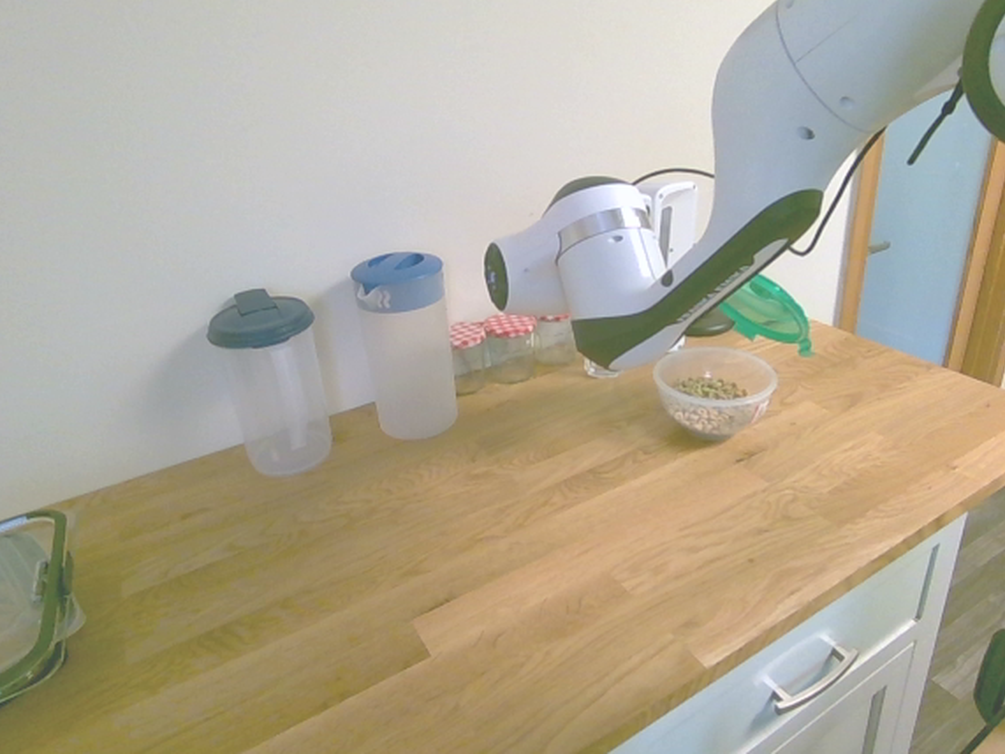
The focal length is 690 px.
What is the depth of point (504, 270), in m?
0.672
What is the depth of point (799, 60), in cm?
42.5
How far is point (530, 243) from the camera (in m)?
0.660
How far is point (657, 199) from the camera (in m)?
0.750
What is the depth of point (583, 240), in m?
0.621
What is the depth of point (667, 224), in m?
0.776
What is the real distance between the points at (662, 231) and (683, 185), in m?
0.055
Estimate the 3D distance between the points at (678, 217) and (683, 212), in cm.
0.9
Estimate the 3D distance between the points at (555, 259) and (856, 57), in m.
0.310
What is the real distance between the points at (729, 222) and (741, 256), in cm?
2.7
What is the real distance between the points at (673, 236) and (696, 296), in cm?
25.5
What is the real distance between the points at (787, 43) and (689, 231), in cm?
36.7
